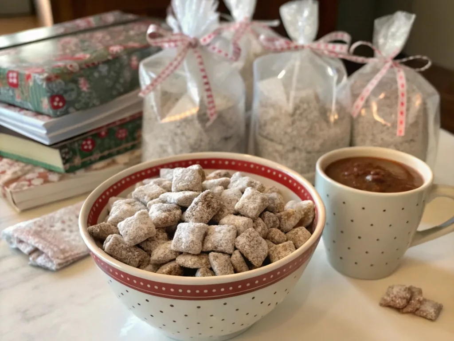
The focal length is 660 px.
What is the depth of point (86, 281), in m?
0.562
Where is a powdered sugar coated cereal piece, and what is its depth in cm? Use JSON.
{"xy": [124, 251], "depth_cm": 46.4}
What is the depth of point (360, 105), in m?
0.665
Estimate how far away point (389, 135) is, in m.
0.644
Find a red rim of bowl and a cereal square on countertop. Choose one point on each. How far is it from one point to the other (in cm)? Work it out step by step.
Red rim of bowl: at (201, 283), depth ~ 43.3 cm
Cereal square on countertop: at (396, 296), depth ~ 52.2 cm
Offset in the image plane ~ 15.3 cm
Depth offset = 52.2 - 43.3 = 8.9 cm
Straight-line distance = sqrt(offset in the image plane**2 + depth offset**2) = sqrt(15.3**2 + 8.9**2) = 17.7 cm
